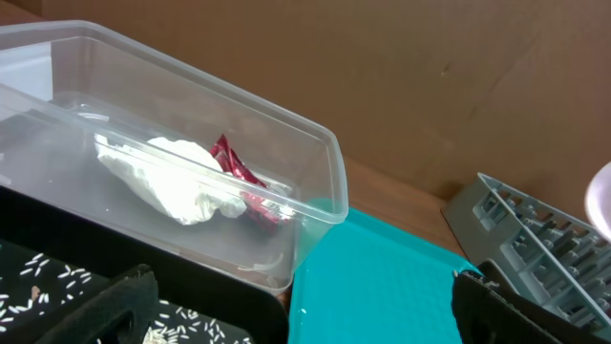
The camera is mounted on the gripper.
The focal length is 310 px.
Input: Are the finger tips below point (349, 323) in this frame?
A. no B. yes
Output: A
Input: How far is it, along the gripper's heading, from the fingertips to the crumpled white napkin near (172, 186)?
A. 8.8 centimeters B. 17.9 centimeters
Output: B
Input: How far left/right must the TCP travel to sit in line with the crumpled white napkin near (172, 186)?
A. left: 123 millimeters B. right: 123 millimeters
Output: A
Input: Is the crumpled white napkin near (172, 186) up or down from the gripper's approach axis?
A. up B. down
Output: B
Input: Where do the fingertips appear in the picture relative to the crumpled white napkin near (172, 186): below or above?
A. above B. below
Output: B
